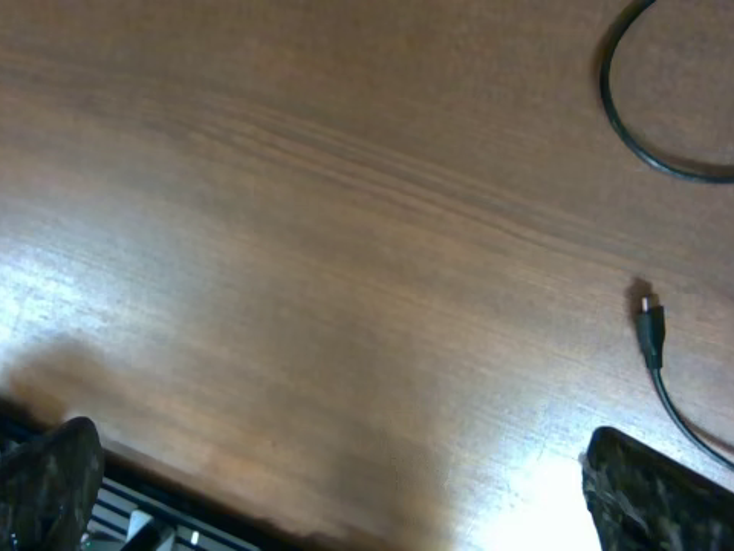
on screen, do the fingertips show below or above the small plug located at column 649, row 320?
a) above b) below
b
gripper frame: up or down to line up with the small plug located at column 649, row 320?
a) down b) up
a
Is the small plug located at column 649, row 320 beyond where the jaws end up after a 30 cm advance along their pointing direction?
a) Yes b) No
b
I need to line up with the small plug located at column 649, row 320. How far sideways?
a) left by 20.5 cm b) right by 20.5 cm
b
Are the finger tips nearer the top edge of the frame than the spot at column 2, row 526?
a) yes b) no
a
